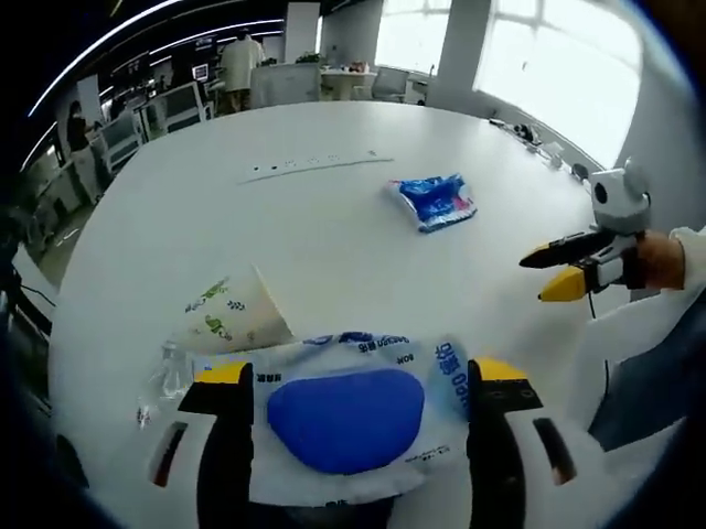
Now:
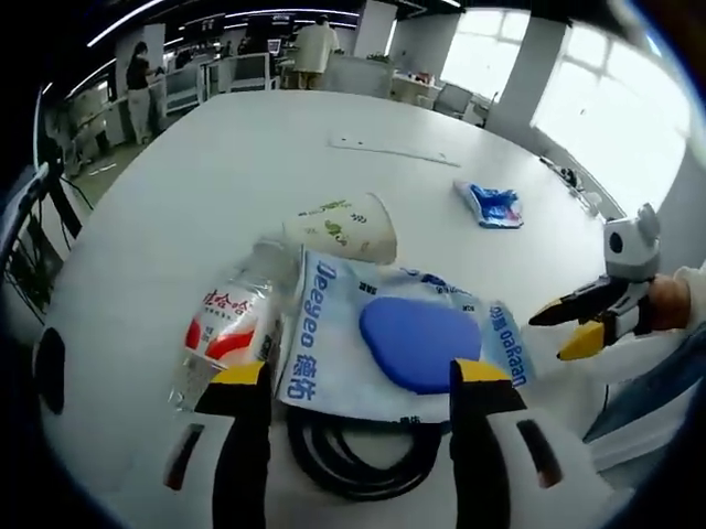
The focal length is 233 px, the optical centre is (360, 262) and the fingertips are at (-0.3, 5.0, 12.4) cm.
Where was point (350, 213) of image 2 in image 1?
[227, 300]
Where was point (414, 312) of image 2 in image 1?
[330, 389]
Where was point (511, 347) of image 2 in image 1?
[465, 395]
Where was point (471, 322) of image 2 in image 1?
[409, 377]
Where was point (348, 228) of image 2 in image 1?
[228, 320]
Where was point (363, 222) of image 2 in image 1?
[241, 308]
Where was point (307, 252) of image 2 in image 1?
[192, 361]
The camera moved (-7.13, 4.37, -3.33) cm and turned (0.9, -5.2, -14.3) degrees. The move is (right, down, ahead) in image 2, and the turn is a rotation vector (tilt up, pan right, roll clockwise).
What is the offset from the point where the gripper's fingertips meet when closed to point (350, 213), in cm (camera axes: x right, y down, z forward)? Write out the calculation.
Match in image 1: (227, 300)
Lens distortion: too large to triangulate
Depth by eye ≈ 17.6 cm
Right of the camera = (x - centre x) * depth / focal length = (350 - 360) * 17.6 / 233 = -0.8 cm
Down from the camera = (y - centre y) * depth / focal length = (213 - 262) * 17.6 / 233 = -3.7 cm
Offset = (right, down, depth) - fingertips = (-0.8, -3.7, 17.6) - (-0.3, 5.0, 12.4) = (-0.5, -8.7, 5.2) cm
Between the fingers? no
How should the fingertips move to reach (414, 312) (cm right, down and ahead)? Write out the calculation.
Match in image 1: (330, 389)
Lens distortion: too large to triangulate
Depth by eye ≈ 17.0 cm
Right of the camera ≈ 4.0 cm
Down from the camera ≈ 3.8 cm
Offset = (right, down, depth) - fingertips = (4.0, 3.8, 17.0) - (-0.3, 5.0, 12.4) = (4.3, -1.2, 4.6) cm
Between the fingers? no
